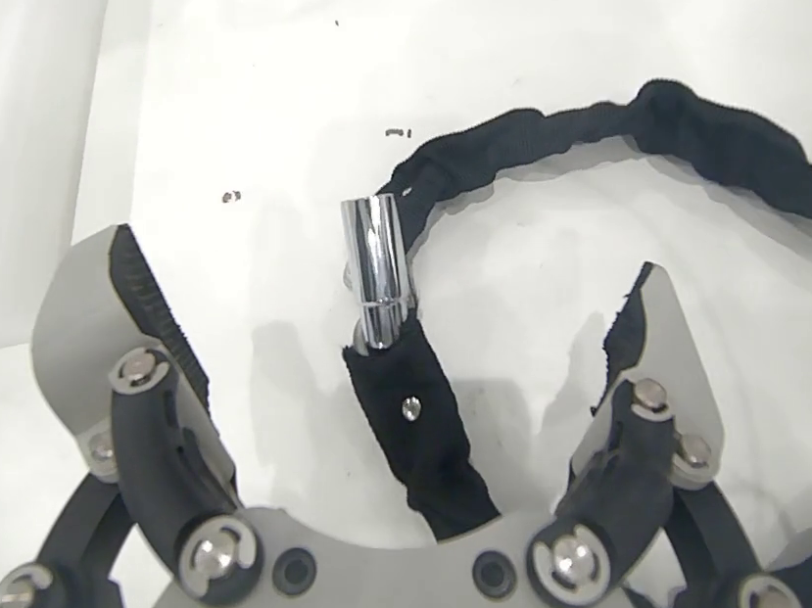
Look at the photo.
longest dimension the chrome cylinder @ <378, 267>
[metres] Best guess, 0.047 m.
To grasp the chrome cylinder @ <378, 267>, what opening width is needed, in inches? Around 0.8 in across.
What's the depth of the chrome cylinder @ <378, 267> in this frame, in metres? Looks like 0.145 m.
